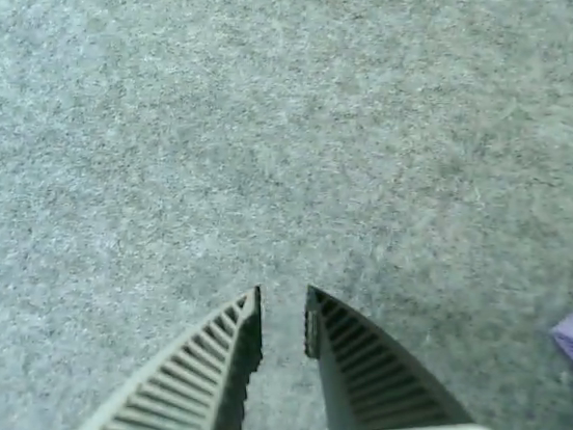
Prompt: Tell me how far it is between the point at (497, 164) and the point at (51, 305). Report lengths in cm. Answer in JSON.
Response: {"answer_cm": 20.1}

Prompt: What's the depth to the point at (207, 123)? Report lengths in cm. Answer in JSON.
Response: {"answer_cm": 21.2}

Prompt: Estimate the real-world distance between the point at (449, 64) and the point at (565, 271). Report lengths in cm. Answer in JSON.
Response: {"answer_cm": 9.9}

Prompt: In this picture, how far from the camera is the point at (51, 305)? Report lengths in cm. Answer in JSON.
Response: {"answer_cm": 20.7}

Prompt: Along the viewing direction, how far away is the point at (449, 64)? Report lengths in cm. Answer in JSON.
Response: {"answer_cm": 20.7}

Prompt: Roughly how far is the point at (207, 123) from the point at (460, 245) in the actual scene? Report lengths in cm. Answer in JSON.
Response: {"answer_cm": 12.1}

